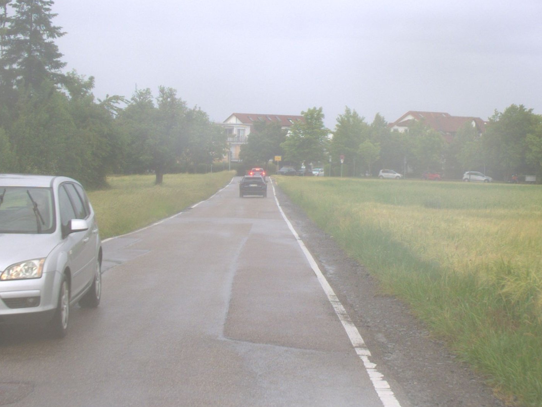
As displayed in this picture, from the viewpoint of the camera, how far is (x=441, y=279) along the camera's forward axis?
16.2 meters

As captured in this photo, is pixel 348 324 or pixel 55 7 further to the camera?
pixel 55 7

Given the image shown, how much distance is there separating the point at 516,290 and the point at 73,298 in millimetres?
4137

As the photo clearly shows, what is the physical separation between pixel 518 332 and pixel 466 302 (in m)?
2.92

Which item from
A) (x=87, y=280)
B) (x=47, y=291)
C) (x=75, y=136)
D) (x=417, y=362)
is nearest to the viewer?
(x=417, y=362)

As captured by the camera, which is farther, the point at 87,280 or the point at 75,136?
the point at 75,136

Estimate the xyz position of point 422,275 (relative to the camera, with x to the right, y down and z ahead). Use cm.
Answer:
(202, 95, 1750)

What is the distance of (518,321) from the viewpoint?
1180cm

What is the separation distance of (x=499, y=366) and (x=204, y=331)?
391 centimetres

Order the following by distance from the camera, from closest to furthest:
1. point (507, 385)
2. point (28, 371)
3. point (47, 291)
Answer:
point (507, 385) < point (28, 371) < point (47, 291)

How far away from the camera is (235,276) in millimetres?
19336

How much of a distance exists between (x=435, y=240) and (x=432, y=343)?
7.55m

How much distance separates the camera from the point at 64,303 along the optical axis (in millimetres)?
12091

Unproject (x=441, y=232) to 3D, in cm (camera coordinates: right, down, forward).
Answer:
(285, 49, 2203)

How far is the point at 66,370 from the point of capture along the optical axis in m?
10.4

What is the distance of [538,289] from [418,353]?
1.19 metres

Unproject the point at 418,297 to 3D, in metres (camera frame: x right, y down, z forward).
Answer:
(1.67, 1.05, 14.87)

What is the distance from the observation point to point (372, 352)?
11521 mm

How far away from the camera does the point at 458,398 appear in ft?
30.4

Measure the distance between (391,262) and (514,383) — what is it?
10.9 metres

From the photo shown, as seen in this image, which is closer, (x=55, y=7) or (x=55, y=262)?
(x=55, y=262)

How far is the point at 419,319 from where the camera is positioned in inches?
543

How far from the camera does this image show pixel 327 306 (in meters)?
15.3
